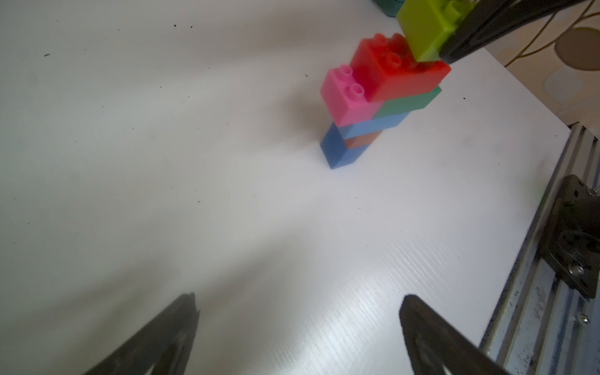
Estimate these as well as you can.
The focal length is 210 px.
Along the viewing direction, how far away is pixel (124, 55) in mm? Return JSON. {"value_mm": 207}
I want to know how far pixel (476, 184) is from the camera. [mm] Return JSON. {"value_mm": 275}
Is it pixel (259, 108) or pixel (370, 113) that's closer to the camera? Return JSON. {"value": "pixel (370, 113)"}
